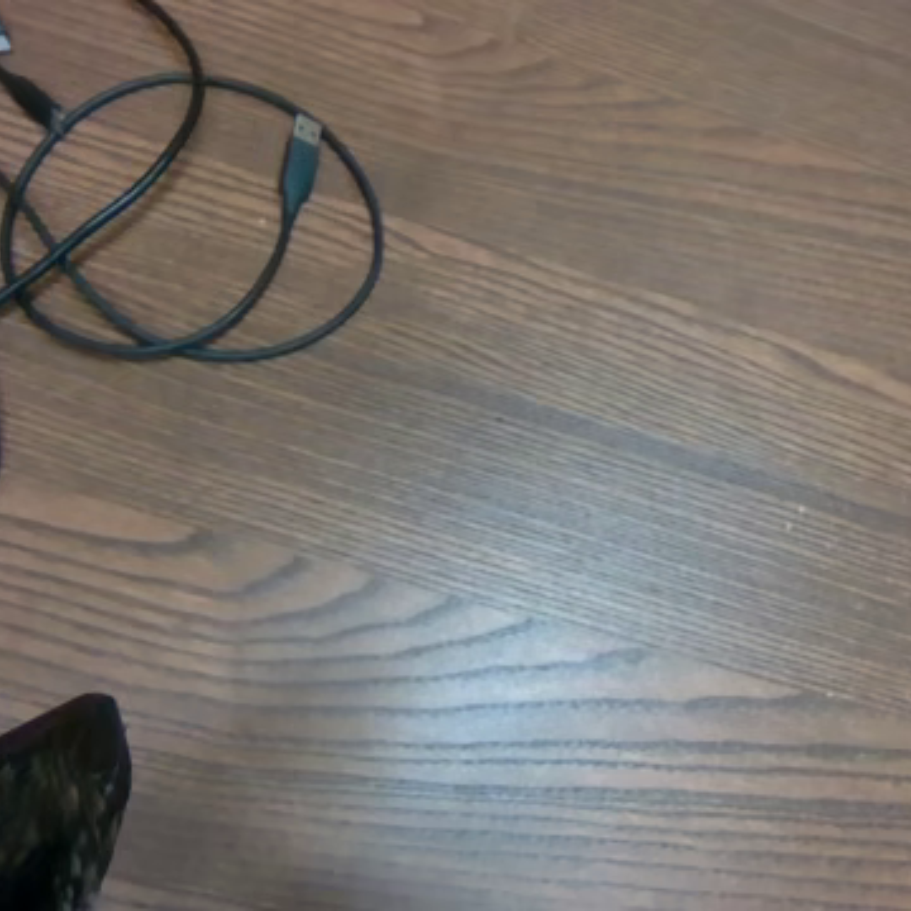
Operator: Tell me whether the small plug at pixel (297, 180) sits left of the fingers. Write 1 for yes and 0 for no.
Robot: 1
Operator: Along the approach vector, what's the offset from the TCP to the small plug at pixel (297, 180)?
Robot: Roughly 31.5 cm ahead of the tips.
